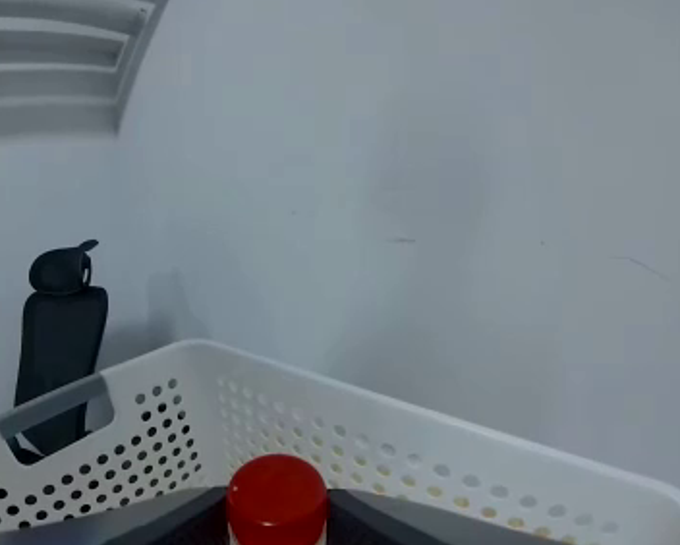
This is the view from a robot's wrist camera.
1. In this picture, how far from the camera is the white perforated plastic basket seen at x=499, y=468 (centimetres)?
11.9cm.
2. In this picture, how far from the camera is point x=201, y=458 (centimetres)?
20.9cm.
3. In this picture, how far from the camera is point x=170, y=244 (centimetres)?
102.8cm.
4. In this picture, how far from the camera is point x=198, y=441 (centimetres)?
20.6cm.
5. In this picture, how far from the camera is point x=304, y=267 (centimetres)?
75.1cm.
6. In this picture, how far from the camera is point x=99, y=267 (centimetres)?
110.2cm.
